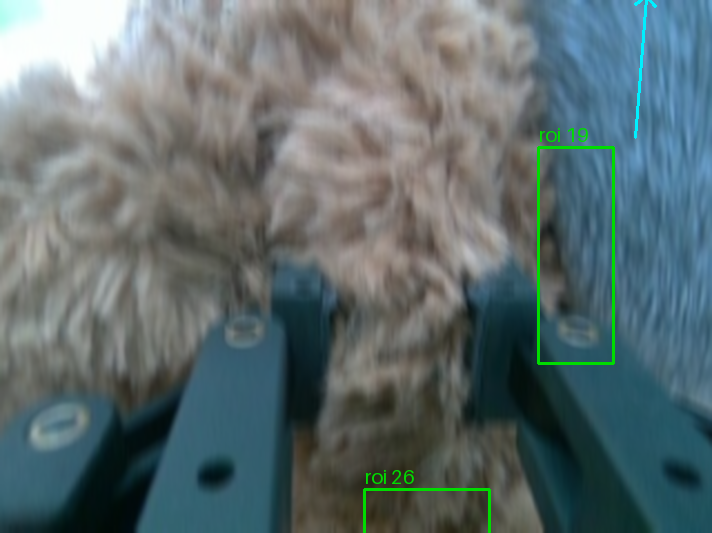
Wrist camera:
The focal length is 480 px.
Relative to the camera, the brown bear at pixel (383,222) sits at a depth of 8 centimetres.
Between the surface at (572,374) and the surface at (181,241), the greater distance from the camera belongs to the surface at (181,241).
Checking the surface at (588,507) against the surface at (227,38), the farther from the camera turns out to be the surface at (227,38).
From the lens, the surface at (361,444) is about 9 centimetres away.
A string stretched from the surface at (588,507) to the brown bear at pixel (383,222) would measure 5 centimetres.
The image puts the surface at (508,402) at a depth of 9 centimetres.
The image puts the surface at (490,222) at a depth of 9 centimetres.
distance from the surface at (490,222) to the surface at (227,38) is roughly 6 centimetres
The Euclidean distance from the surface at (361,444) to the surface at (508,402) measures 3 centimetres.
